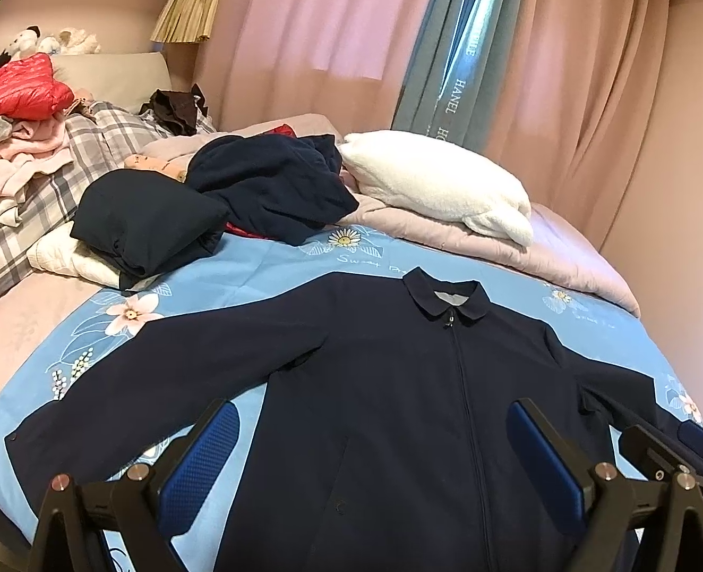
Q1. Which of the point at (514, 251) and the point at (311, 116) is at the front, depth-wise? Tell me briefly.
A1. Should be the point at (514, 251).

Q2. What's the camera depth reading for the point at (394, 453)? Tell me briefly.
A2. About 31.1 centimetres from the camera.

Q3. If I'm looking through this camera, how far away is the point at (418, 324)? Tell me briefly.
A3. It's 52.2 centimetres away.

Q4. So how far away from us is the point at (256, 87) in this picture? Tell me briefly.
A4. Around 127.4 centimetres.

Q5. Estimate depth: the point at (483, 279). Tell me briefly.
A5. I'd estimate 72.9 centimetres.

